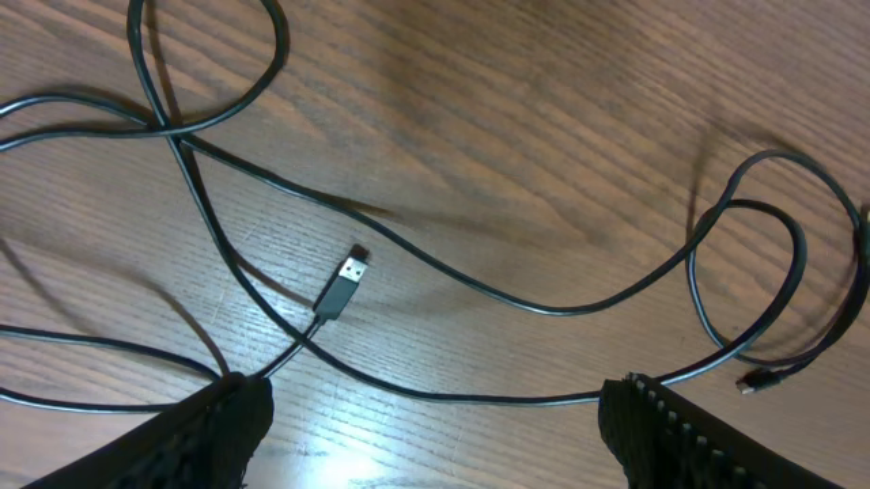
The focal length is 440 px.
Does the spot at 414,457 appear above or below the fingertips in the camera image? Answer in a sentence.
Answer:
In the camera image, the spot at 414,457 is below the fingertips.
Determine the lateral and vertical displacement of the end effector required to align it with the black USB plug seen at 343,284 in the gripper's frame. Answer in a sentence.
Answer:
It's 5.2 cm left and 5.4 cm down in the gripper's frame.
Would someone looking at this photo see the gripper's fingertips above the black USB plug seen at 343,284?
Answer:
No.
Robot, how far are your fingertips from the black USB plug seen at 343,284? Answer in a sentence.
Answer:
From the end effector fingertips to the black USB plug seen at 343,284 it is 15.6 cm.
